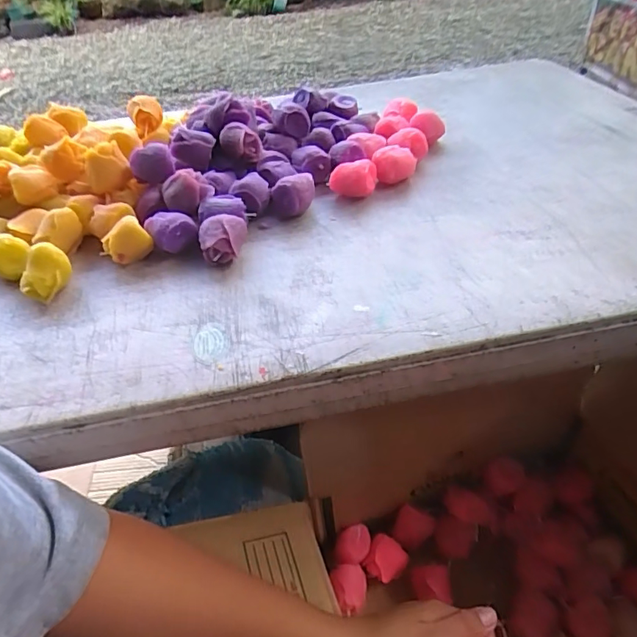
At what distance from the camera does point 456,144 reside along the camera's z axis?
1.883 ft

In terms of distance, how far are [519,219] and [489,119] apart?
26.5 centimetres

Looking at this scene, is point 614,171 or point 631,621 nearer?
point 631,621

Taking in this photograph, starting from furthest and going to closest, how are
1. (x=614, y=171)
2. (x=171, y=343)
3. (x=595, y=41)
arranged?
(x=595, y=41)
(x=614, y=171)
(x=171, y=343)

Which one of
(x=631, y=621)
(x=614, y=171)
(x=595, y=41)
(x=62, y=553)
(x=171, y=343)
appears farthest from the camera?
(x=595, y=41)

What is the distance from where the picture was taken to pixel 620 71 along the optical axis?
182.8 centimetres

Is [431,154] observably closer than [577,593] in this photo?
No

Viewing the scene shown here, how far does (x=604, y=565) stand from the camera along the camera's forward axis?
0.488m

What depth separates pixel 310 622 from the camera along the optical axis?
325 mm

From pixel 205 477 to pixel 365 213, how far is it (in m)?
0.289

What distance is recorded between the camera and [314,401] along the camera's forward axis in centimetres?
33.8

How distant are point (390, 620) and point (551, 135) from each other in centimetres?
54.3

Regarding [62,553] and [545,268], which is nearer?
[62,553]

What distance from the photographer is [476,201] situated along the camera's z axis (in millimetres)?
469

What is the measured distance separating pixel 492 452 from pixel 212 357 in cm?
32.8

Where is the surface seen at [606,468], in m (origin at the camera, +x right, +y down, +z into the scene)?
(0.298, 0.156, 0.507)

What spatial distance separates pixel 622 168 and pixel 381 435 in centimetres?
36.9

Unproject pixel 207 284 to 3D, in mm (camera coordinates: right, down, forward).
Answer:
(-91, -28, 402)

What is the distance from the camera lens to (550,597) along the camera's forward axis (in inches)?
18.00

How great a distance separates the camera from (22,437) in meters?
0.316

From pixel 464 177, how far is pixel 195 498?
411 mm

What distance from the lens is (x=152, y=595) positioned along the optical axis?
1.039 ft

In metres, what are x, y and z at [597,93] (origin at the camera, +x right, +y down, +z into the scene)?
(0.371, -0.299, 0.649)
